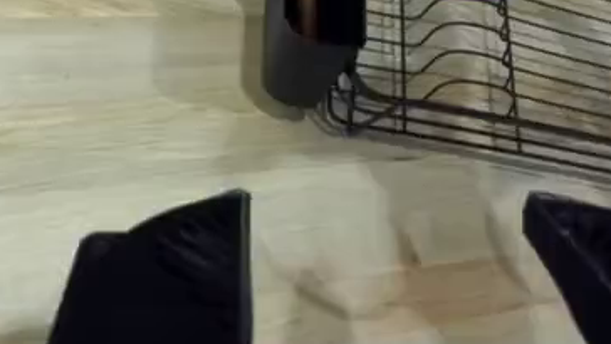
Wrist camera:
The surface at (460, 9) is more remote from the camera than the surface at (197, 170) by 0.139 m.
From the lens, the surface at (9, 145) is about 0.415 m away.
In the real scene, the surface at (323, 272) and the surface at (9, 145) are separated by 0.246 m, point to point.
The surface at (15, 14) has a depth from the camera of 0.447 m.
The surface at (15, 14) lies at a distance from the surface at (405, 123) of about 0.325 m.
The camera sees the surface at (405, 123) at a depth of 0.529 m.
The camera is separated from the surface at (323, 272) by 0.466 m.
